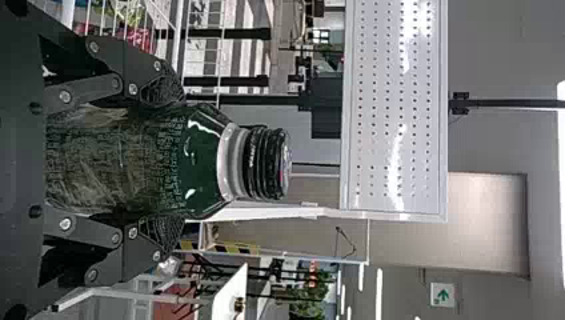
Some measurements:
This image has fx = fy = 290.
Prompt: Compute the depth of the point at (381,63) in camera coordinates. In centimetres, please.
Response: The point at (381,63) is at a depth of 54.6 cm.

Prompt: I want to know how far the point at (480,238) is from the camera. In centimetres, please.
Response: In this image, the depth of the point at (480,238) is roughly 203.5 cm.

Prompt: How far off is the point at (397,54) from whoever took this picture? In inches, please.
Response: The estimated depth of the point at (397,54) from the camera is 21.5 in.

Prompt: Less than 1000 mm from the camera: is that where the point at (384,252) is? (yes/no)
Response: no

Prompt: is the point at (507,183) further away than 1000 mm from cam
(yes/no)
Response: yes

